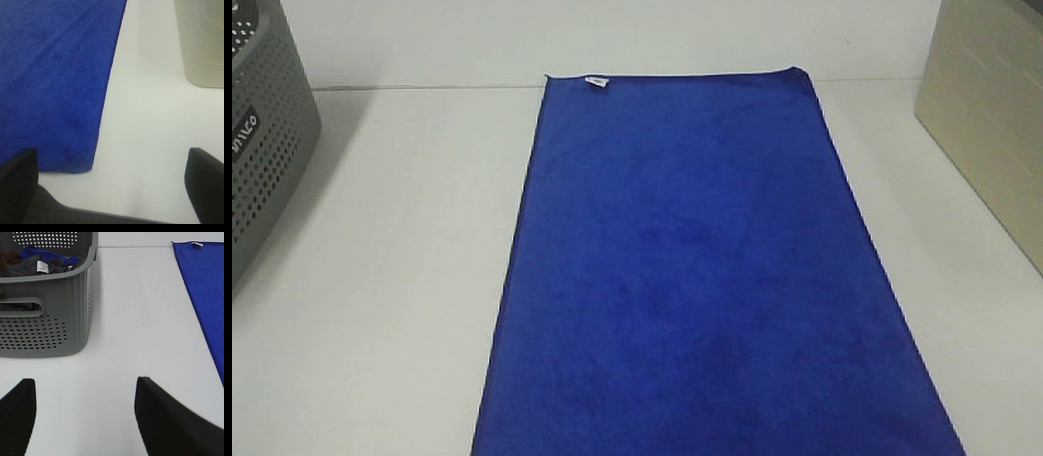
fingertips—the grey basket at column 29, row 316 distance? (in centimetres) Leave out the unit.
23.2
